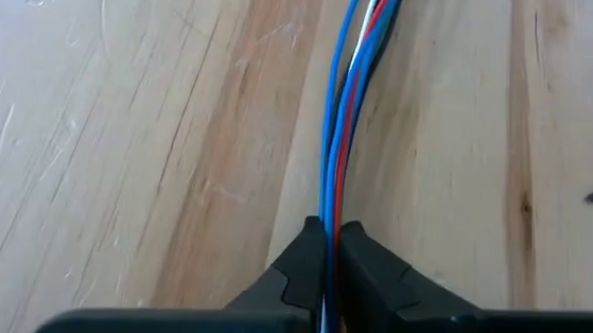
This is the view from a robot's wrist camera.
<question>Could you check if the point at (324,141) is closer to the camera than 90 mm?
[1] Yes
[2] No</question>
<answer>2</answer>
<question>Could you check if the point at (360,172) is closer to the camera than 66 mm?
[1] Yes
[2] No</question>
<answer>2</answer>
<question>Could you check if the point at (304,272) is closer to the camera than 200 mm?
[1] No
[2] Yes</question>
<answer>2</answer>
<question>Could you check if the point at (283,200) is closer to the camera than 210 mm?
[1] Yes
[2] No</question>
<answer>1</answer>
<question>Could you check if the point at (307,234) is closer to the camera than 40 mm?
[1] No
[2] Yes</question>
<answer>1</answer>
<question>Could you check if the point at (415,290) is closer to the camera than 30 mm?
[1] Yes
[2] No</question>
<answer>2</answer>
